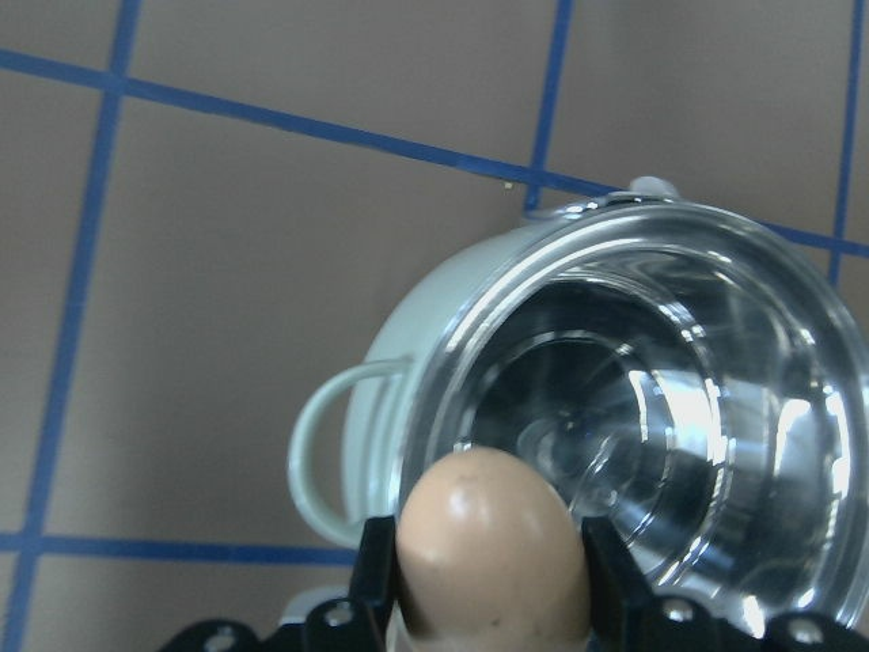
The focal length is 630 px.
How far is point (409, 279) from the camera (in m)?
0.374
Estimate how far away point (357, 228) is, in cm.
36.6
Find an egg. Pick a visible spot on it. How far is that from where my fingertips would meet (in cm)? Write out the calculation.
Where the fingertips would meet: at (486, 553), depth ≈ 16.0 cm
Egg: at (493, 567), depth ≈ 13.2 cm
Ahead = object depth - fingertip depth = 13.2 - 16.0 = -2.8 cm
Right of the fingertips ≈ -0.1 cm
Down from the fingertips ≈ -0.7 cm
Straight-line distance = √(ahead² + right² + down²) = √((-2.8)² + (-0.1)² + (-0.7)²) = 2.9 cm
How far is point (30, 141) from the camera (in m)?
0.324
